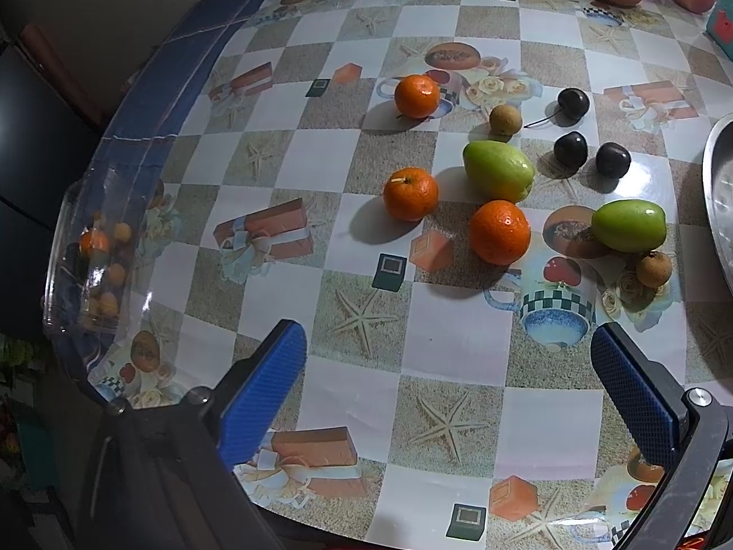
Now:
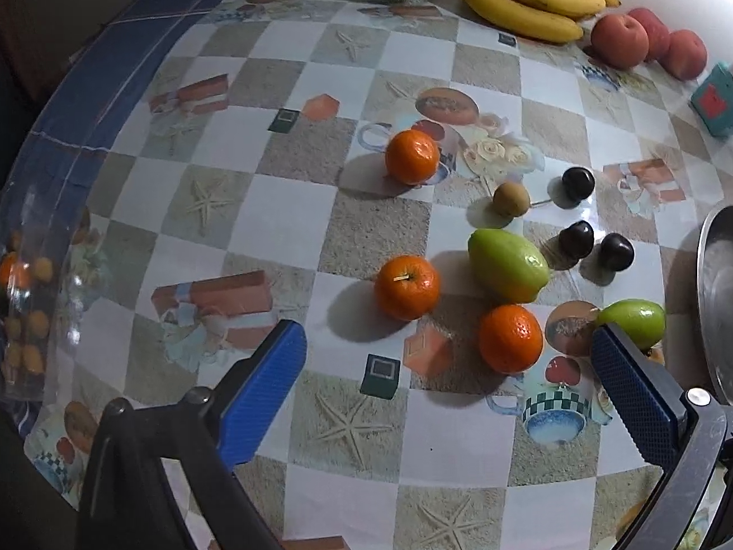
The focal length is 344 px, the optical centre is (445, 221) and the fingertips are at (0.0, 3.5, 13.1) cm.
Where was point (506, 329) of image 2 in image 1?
[488, 216]
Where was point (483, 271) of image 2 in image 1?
[475, 176]
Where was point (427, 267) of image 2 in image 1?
[424, 174]
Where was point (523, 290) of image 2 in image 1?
[509, 186]
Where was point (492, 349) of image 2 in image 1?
[479, 239]
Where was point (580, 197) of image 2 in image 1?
[577, 115]
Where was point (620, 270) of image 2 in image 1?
[621, 177]
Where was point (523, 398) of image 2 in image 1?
[520, 294]
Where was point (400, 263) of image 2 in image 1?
[401, 173]
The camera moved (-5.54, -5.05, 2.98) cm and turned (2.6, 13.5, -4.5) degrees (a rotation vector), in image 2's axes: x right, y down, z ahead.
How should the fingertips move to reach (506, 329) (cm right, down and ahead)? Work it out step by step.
In image 1: (488, 216)
Lens distortion: small
Corrected for the turn = (488, 216) rotated by (-2.6, -13.5, 4.5) degrees = (406, 232)
Parallax in x = 406 − 506 = -100 px
Pixels from centre = 406 − 445 = -39 px
Depth = (focal length × move right − pixels from centre × move ahead) ÷ parallax = (344 × (-5.54) − (-39) × 2.98) ÷ (-100) = (-1905.76 − (-116.22)) ÷ (-100) = -1789.54 ÷ (-100) = 17.9 cm
Right of the camera ≈ 3.3 cm
Down from the camera ≈ 5.9 cm
From the fingertips = (right, down, depth) − fingertips = (3.3, 5.9, 17.9) − (0.0, 3.5, 13.1) = (3.3, 2.4, 4.8) cm
Between the fingers? no
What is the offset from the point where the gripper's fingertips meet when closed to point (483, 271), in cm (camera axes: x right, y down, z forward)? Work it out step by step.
In image 1: (475, 176)
Lens distortion: small
Corrected for the turn = (475, 176) rotated by (-2.6, -13.5, 4.5) degrees = (396, 191)
Parallax in x = 396 − 483 = -87 px
Pixels from centre = 396 − 445 = -49 px
Depth = (focal length × move right − pixels from centre × move ahead) ÷ parallax = (344 × (-5.54) − (-49) × 2.98) ÷ (-87) = (-1905.76 − (-146.02)) ÷ (-87) = -1759.74 ÷ (-87) = 20.2 cm
Right of the camera = (x − centre x) × depth ÷ focal length = (483 − 445) × 20.2 ÷ 344 = 2.2 cm
Down from the camera = (y − centre y) × depth ÷ focal length = (271 − 221) × 20.2 ÷ 344 = 2.9 cm
From the fingertips = (right, down, depth) − fingertips = (2.2, 2.9, 20.2) − (0.0, 3.5, 13.1) = (2.2, -0.6, 7.1) cm
Between the fingers? no
